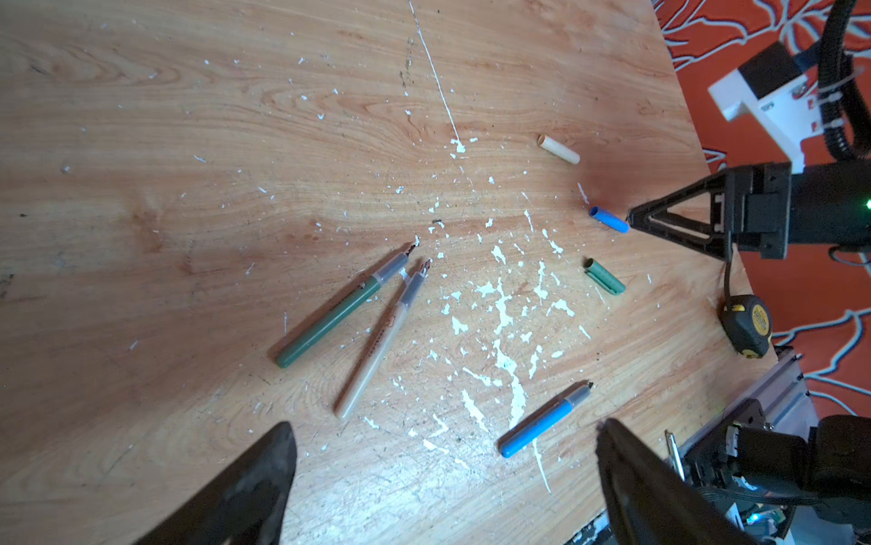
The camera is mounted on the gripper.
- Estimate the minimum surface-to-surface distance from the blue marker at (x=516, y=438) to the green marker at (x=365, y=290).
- 154 millimeters.
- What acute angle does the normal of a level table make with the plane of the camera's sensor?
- 62°.
